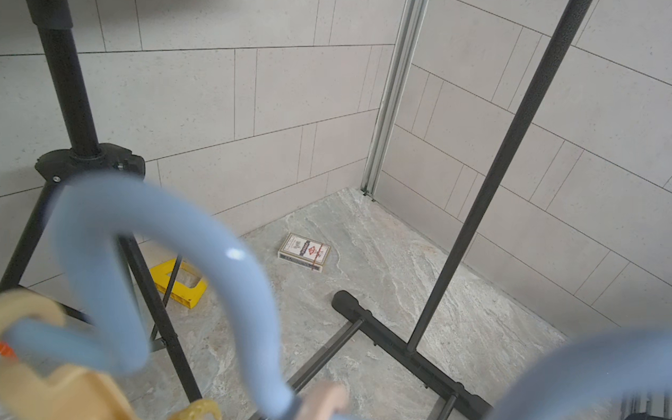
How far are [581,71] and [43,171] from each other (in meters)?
0.766

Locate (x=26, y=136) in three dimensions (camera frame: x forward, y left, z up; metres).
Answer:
(0.434, 0.329, 0.072)

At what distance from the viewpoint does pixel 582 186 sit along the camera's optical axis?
2.113ft

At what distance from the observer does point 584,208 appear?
650 mm

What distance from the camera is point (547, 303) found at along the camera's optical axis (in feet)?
2.442

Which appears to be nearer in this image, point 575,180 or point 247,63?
point 247,63

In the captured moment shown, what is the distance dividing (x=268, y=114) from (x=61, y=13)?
375mm

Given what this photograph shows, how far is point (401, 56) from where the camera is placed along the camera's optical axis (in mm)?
829

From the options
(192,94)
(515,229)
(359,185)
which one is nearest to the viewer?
(192,94)

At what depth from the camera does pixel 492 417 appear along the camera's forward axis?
0.061 meters

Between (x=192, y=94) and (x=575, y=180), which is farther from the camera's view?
(x=575, y=180)

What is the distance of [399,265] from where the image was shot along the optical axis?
2.445 ft

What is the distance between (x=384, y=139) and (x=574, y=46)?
1.483 feet

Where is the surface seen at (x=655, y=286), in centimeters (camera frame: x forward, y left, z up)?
(59.3, -60.6, -13.4)

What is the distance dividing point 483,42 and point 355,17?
263mm

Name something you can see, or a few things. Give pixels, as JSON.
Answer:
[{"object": "yellow-edged insole", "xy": [205, 417]}]

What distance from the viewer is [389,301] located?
0.663m

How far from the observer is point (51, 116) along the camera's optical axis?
0.442m
